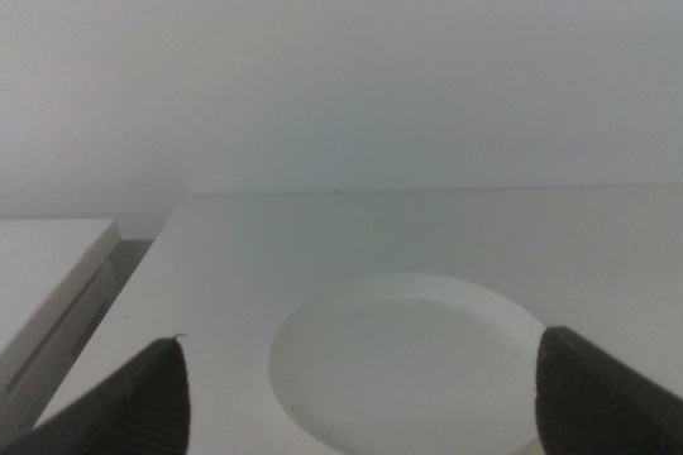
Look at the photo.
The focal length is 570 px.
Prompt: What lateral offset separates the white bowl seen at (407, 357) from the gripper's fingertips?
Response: Right: 1.5 in.

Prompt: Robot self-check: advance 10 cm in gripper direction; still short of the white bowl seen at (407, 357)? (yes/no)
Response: Yes.

